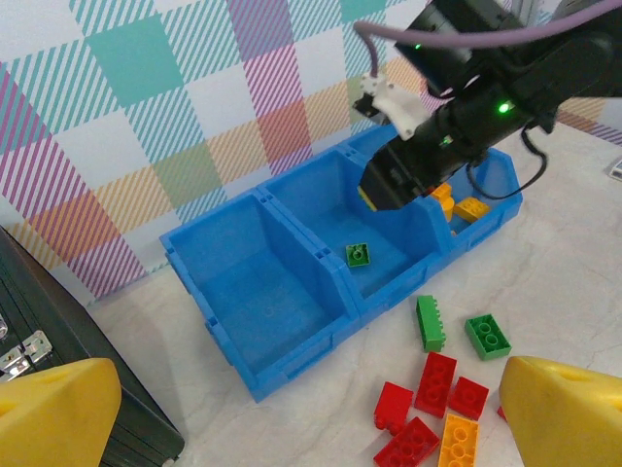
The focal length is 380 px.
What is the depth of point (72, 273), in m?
0.57
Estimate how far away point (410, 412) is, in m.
0.42
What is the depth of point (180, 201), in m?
0.61
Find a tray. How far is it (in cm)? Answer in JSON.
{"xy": [293, 365], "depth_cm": 43.5}
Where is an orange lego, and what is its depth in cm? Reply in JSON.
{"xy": [459, 443], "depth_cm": 37.8}
